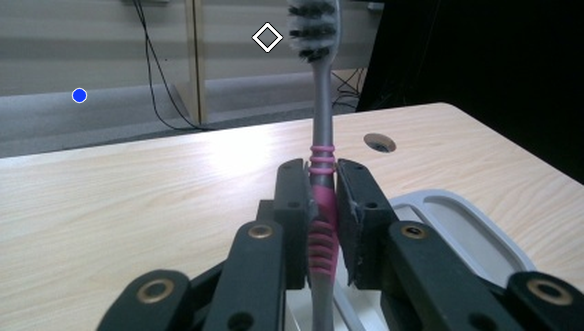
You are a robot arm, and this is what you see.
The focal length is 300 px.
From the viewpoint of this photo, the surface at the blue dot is 1493 millimeters away.
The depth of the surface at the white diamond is 1429 millimeters.
